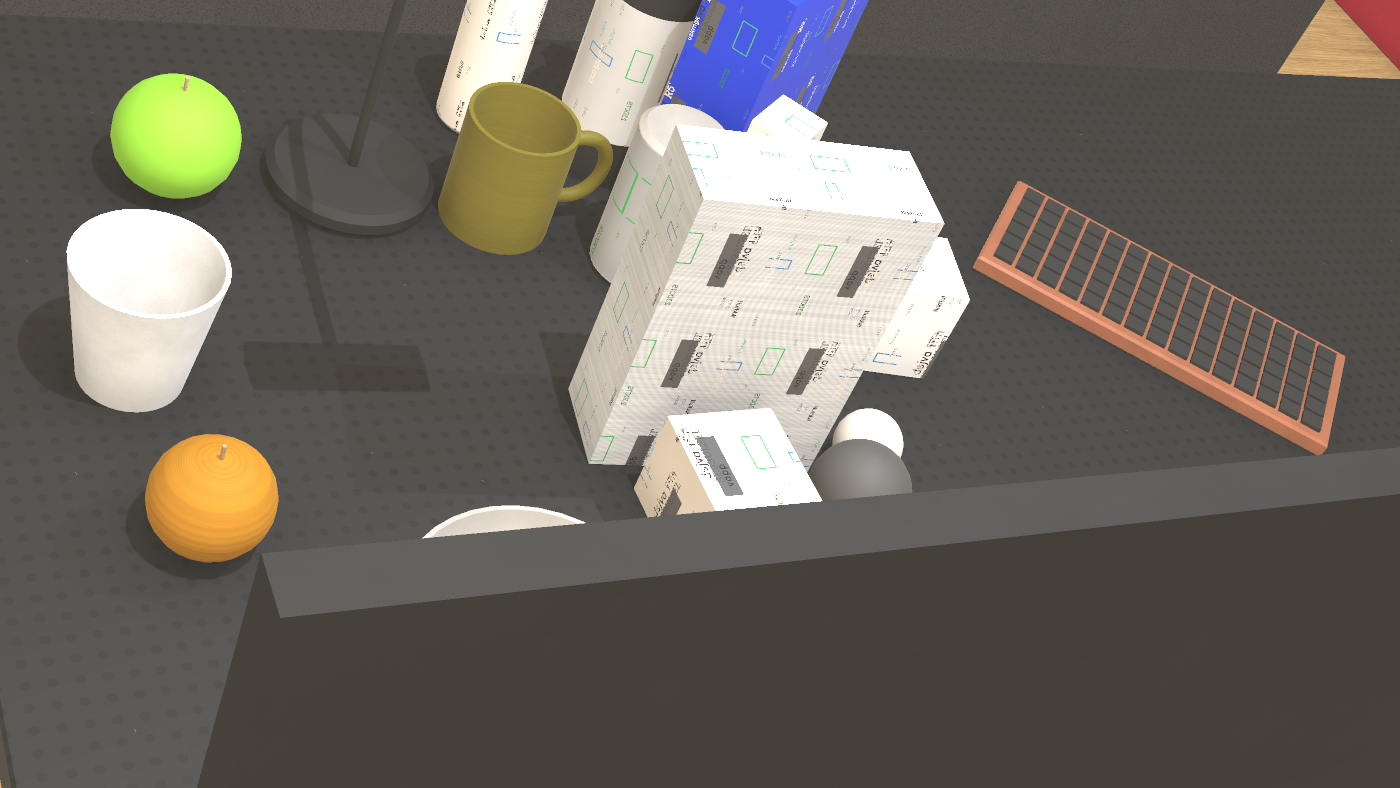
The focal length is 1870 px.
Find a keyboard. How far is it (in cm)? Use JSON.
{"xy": [1165, 316], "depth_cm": 146.5}
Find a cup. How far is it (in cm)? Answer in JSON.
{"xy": [147, 282], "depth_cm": 108.6}
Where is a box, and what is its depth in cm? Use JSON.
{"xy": [751, 287], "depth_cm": 108.1}
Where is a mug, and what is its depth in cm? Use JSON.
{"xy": [510, 181], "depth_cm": 123.2}
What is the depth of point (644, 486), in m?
1.148
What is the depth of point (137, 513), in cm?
102.2
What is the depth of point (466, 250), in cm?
126.7
